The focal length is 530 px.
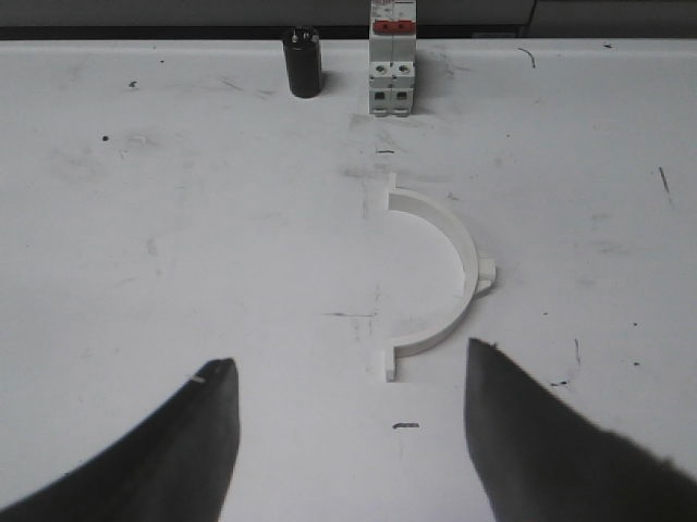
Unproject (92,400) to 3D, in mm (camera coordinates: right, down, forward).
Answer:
(-158, 95, 338)

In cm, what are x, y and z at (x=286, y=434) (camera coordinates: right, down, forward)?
(-3.5, 11.2, 32.3)

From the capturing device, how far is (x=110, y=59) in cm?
50.2

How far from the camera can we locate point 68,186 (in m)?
0.426

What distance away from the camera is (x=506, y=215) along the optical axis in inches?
15.63

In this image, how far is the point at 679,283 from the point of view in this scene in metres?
0.363

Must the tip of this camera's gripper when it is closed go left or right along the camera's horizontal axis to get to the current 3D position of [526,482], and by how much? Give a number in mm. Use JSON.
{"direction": "right", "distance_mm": 26}

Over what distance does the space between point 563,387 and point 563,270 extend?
0.083 m

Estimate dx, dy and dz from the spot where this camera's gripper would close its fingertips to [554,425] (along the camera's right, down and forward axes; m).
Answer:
(0.029, -0.005, -0.034)

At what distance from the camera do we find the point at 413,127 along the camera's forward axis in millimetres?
444

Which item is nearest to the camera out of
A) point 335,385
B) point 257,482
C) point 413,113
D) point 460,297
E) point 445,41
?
point 257,482

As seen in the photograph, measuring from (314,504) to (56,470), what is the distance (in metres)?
0.154

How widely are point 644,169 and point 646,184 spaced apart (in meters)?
0.015

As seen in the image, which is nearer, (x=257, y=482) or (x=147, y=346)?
(x=257, y=482)

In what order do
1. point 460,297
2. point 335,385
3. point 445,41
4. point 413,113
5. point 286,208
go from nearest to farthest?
point 335,385 → point 460,297 → point 286,208 → point 413,113 → point 445,41

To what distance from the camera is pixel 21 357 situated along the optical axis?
35.4cm

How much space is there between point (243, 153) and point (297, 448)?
23.6cm

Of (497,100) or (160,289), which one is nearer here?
(160,289)

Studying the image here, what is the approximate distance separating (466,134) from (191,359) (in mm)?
274

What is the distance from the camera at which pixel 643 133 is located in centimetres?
43.1

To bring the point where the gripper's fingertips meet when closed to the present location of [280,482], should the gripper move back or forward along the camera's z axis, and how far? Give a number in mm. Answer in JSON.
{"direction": "forward", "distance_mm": 193}

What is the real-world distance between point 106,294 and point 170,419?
0.320 m

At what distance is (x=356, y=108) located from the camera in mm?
458

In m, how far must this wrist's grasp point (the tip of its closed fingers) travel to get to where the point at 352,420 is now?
0.221

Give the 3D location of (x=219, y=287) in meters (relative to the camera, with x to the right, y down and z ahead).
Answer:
(-0.088, 0.028, 0.376)

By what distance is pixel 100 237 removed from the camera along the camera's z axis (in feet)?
1.312

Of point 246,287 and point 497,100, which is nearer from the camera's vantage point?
point 246,287
